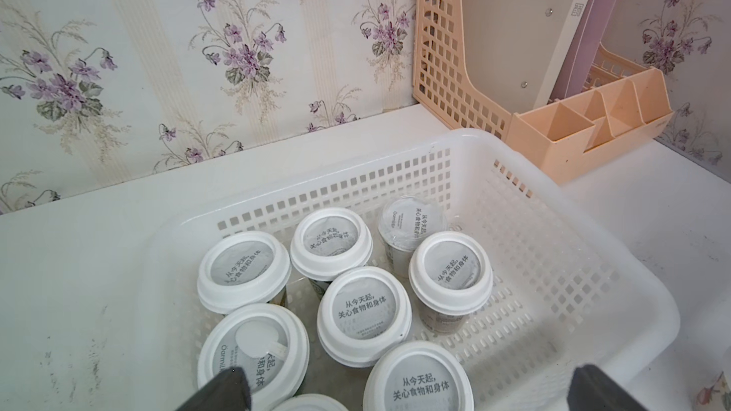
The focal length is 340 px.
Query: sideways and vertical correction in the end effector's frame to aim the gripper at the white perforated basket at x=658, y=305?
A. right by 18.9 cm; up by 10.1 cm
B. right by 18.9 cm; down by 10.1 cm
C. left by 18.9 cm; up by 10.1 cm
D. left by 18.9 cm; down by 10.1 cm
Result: B. right by 18.9 cm; down by 10.1 cm
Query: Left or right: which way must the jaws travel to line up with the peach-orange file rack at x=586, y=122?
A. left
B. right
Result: B. right
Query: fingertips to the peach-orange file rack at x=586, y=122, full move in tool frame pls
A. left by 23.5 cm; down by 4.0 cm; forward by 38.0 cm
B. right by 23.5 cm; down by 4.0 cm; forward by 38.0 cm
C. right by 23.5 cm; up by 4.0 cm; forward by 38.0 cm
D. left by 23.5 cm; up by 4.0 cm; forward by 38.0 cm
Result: B. right by 23.5 cm; down by 4.0 cm; forward by 38.0 cm
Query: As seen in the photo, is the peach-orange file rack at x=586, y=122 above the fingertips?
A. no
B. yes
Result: B. yes
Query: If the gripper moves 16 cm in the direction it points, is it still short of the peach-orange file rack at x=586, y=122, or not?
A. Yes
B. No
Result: A. Yes
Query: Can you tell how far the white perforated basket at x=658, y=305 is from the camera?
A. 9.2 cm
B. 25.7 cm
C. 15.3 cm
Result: B. 25.7 cm
